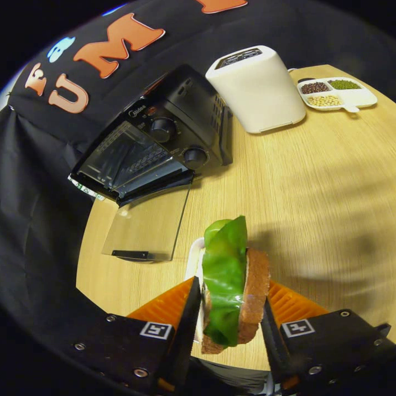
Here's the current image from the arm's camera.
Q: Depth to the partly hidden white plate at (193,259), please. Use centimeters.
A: 21.2 cm.
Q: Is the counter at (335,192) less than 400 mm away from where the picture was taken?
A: Yes.
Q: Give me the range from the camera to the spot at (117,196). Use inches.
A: 17.2 in.
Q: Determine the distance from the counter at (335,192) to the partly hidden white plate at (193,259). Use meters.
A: 0.204 m.
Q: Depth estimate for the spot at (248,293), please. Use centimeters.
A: 9.4 cm.
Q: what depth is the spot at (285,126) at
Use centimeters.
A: 27.6 cm.
